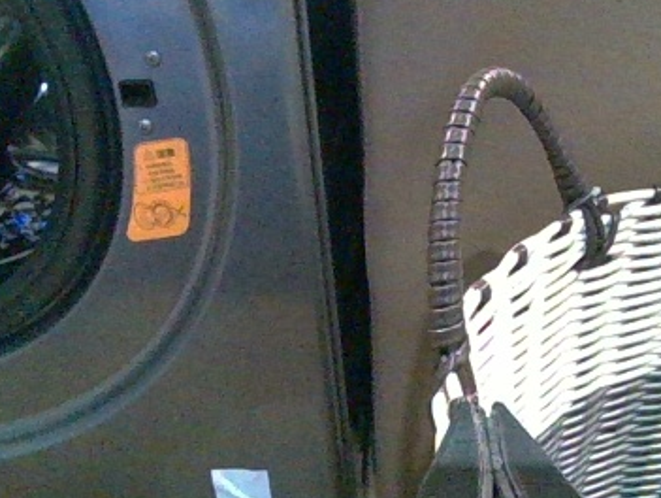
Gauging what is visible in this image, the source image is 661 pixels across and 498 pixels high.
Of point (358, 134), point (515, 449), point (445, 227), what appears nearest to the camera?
point (515, 449)

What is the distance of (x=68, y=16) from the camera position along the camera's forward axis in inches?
15.45

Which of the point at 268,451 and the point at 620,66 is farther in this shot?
the point at 268,451

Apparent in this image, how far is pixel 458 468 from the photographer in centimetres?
8.2

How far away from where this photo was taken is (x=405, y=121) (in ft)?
1.366

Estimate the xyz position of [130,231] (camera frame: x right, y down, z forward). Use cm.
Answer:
(-11.4, -1.0, 44.6)

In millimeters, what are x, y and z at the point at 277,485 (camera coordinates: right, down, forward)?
(-37, 168, 538)

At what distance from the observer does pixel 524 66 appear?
0.389m

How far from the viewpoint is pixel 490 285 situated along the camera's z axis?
28.1cm

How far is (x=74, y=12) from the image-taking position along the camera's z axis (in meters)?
0.392

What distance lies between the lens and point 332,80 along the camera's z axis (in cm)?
42.3

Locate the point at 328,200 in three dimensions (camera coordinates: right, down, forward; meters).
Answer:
(0.000, -0.029, 0.451)

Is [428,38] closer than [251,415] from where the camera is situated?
Yes

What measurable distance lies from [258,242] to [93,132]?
4.22 inches

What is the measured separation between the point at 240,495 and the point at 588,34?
0.388m

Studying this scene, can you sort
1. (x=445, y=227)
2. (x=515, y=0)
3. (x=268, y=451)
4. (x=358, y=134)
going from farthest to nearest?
(x=268, y=451)
(x=358, y=134)
(x=515, y=0)
(x=445, y=227)

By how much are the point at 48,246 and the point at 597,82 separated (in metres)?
0.330

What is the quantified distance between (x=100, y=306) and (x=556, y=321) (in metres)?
0.278

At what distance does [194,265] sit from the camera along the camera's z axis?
1.482ft

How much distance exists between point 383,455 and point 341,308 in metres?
0.142

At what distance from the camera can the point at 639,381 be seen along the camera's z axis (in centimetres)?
40.5

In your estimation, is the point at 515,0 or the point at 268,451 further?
the point at 268,451

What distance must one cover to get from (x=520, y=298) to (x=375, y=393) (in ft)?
0.786
